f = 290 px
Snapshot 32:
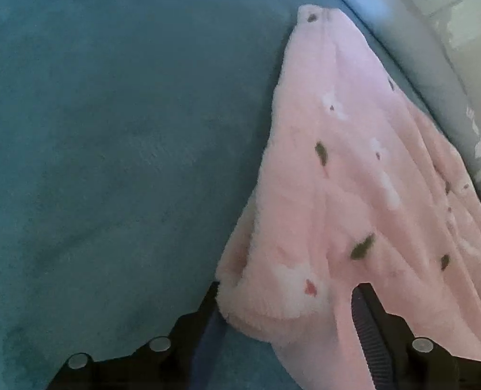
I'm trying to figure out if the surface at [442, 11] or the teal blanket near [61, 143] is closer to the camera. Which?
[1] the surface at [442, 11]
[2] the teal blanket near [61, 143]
2
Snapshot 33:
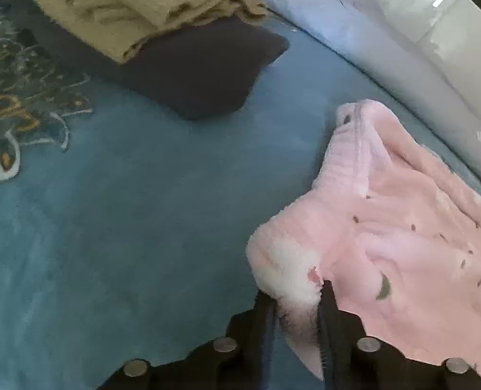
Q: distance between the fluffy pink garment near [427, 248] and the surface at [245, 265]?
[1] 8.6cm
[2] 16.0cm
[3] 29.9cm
2
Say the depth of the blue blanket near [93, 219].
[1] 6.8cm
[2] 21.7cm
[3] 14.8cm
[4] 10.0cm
3
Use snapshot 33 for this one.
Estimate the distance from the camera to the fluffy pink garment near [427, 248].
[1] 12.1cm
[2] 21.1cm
2
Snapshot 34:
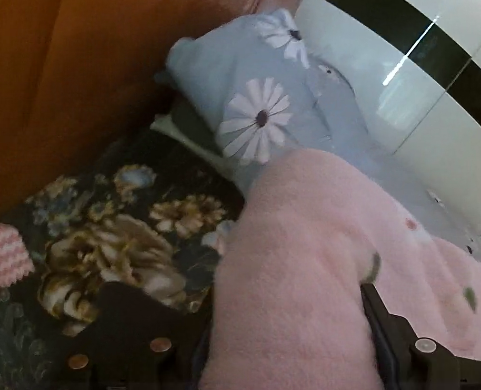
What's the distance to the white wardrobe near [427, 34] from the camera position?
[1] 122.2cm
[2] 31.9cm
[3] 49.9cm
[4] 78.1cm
1
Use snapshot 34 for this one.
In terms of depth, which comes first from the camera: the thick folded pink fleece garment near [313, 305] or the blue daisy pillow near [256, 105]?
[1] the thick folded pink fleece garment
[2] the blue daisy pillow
1
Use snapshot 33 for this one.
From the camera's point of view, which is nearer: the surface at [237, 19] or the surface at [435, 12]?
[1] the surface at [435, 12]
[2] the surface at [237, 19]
2
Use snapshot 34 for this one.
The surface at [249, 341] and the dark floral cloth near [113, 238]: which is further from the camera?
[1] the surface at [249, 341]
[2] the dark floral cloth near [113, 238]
2
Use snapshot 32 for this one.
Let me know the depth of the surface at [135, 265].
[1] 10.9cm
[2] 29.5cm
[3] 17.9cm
1
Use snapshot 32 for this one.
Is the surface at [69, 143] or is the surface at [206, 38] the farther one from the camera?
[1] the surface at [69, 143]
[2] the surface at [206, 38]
2
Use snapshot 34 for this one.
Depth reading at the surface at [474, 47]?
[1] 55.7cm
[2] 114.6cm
2
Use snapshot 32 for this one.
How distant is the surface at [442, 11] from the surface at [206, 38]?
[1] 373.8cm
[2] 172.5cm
2
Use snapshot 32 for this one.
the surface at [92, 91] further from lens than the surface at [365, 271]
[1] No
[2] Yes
1
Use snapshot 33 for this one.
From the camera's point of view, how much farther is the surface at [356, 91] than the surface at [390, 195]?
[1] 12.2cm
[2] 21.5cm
2
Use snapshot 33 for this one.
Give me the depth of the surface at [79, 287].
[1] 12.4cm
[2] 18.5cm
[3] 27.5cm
1
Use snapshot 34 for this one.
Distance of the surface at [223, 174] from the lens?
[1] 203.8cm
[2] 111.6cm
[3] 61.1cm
3
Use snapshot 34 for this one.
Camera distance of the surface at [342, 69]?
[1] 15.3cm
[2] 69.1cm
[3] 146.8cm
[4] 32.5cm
3
